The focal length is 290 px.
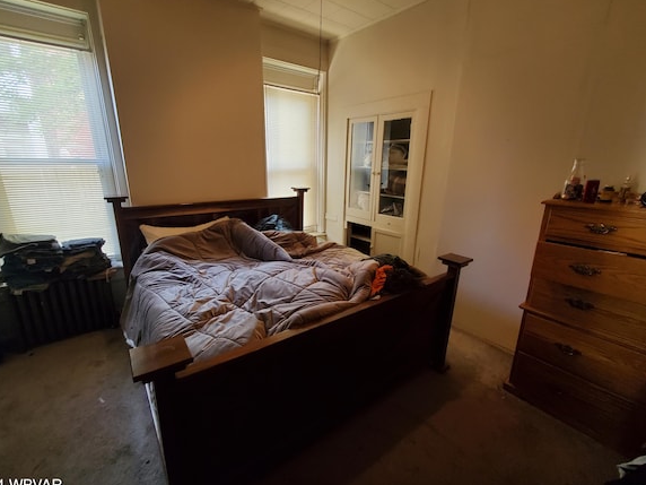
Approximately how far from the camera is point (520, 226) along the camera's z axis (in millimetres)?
2107

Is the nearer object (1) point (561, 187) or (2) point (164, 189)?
(1) point (561, 187)

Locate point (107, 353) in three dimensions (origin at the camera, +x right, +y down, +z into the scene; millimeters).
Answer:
(-1611, 825, 2150)

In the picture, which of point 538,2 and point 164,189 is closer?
point 538,2

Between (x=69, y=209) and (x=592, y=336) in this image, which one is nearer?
(x=592, y=336)

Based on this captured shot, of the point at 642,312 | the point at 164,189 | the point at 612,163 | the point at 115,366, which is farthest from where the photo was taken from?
the point at 164,189

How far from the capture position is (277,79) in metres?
3.18

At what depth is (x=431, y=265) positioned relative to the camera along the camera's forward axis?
276 cm

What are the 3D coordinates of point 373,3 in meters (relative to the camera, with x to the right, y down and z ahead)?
(0.43, -2.07, 2.48)

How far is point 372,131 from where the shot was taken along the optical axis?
306 centimetres

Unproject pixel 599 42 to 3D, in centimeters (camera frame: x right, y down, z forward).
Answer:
(158, -115, 166)

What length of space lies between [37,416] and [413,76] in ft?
11.9

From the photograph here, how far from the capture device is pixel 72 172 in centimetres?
231

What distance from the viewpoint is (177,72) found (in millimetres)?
2358

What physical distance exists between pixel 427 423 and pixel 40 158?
3266mm

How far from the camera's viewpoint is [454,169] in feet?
7.94

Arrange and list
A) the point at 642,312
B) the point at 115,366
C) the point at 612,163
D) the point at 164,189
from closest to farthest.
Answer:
1. the point at 642,312
2. the point at 612,163
3. the point at 115,366
4. the point at 164,189

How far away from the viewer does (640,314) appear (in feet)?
4.52

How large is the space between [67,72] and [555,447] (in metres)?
4.00

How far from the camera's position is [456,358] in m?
2.20

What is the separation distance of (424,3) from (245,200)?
233 cm

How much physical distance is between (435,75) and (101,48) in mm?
2698

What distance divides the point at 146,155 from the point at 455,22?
8.82 ft
